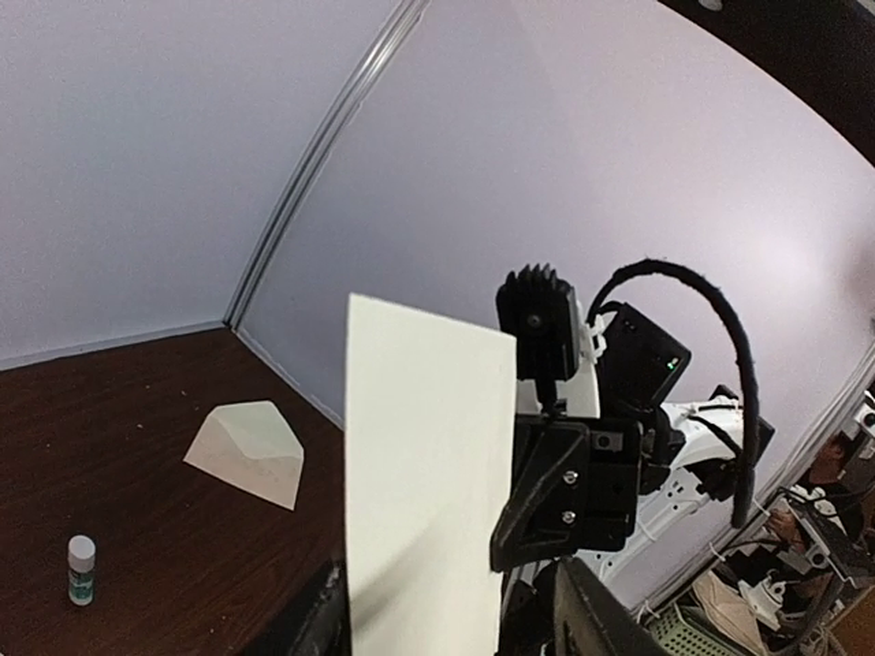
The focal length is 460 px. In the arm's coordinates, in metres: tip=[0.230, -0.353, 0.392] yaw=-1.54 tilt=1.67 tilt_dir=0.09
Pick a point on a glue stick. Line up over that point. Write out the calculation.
Glue stick: at (79, 550)
Spot straight below the gripper: (414, 621)
Gap right in the picture ≈ -0.171 m
Gap up in the picture ≈ 0.120 m
Picture right, in the arm's axes = (cos(yaw), sin(yaw)) = (cos(-1.54), sin(-1.54)) = (0.031, -1.000)
Picture up, in the arm's axes = (-sin(yaw), cos(yaw)) = (1.000, 0.031)
Move = gap right × picture right + gap up × picture up = -0.171 × (0.031, -1.000) + 0.120 × (1.000, 0.031) = (0.115, 0.175) m
Target = tip + move = (0.230, -0.353) + (0.115, 0.175) = (0.345, -0.178) m
Length of the move = √(0.115² + 0.175²) = 0.209 m
Lined up to begin with (within 0.02 m)? 0.209 ≥ 0.02, so no
